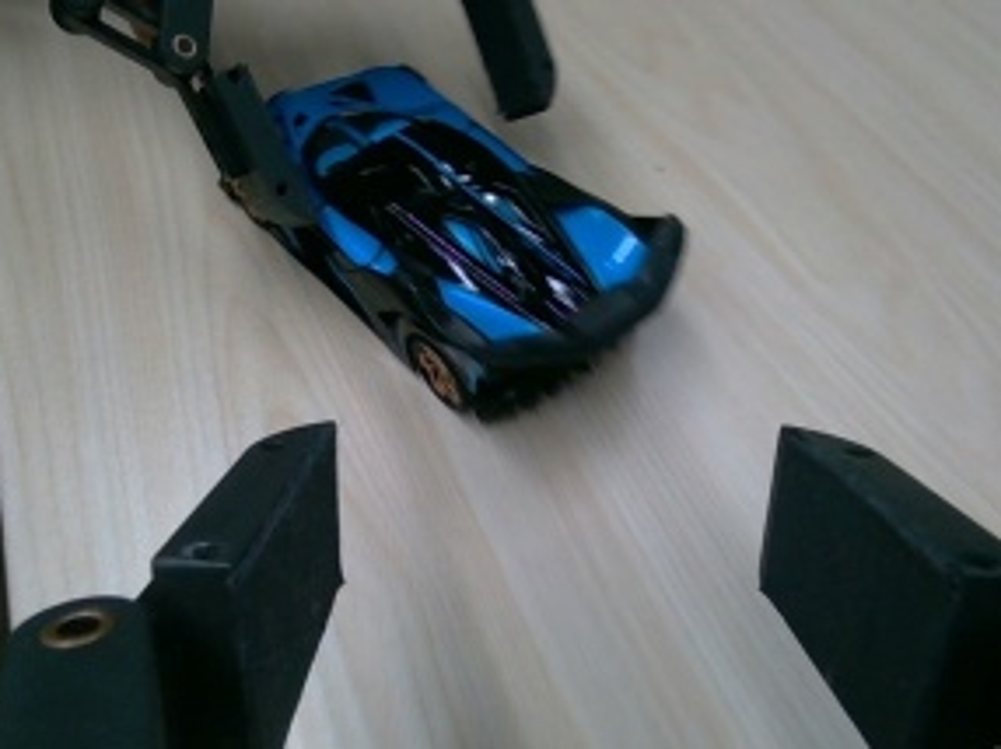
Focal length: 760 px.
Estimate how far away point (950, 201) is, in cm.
24.4
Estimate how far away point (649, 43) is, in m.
0.291
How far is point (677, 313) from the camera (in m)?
0.217
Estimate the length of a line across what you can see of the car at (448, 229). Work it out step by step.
Physical size ≈ 6.6 cm
Opposite edges: (385, 343), (498, 142)
Size in pixels = √((498 - 385)² + (343 - 142)²) = 231 px
